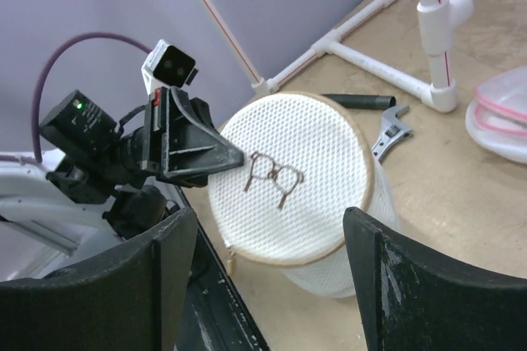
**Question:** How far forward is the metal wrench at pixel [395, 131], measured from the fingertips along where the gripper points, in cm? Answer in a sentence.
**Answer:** The metal wrench at pixel [395, 131] is 28.4 cm ahead.

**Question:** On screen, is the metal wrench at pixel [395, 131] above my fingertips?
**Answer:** Yes.

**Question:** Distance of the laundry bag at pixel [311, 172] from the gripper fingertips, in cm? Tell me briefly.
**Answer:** 12.1 cm away.

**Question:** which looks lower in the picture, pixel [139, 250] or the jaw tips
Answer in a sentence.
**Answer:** In the picture, pixel [139, 250] appears lower than the jaw tips.

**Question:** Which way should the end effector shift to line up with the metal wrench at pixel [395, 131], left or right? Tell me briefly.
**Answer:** From what I can see, right.

